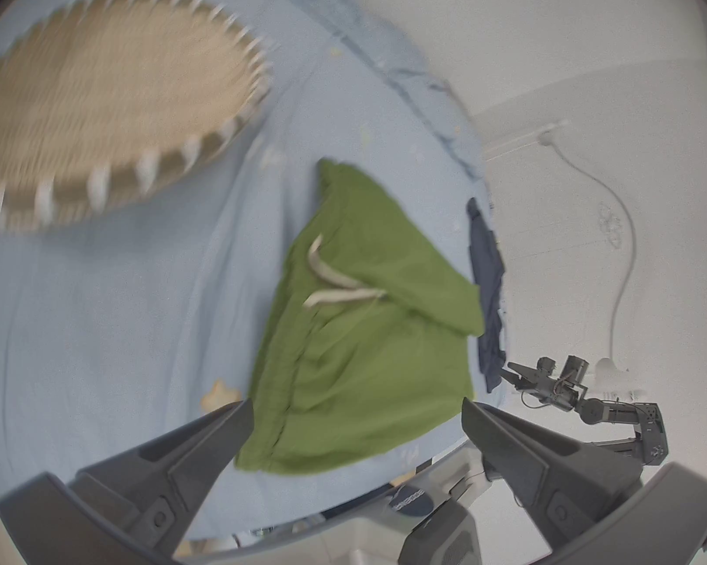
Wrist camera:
Of pixel x=199, y=382 and pixel x=324, y=349, the lower depth value goes to pixel x=199, y=382.
The estimated depth of pixel x=348, y=108 from the camera is 346 millimeters.
The z-distance from the camera to pixel x=515, y=146 is 1031 millimeters.
